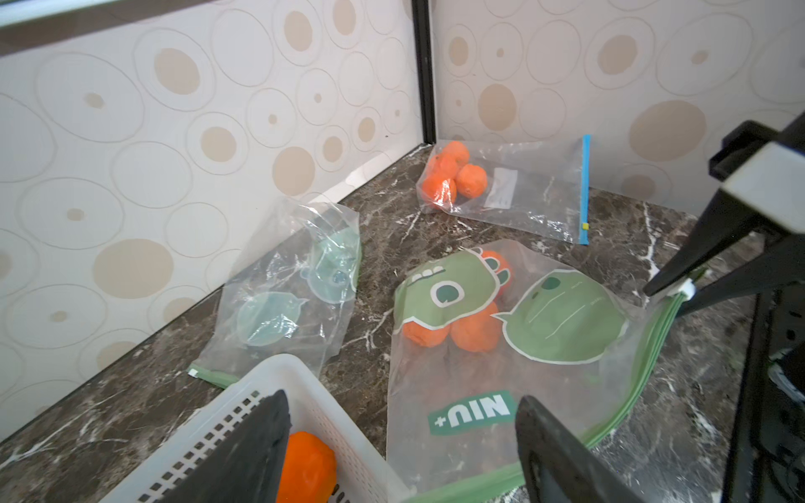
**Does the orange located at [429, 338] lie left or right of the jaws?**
Right.

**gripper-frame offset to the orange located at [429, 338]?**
Right 3.8 centimetres, then down 16.6 centimetres, then forward 20.9 centimetres.

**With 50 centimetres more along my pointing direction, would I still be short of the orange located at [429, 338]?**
No.

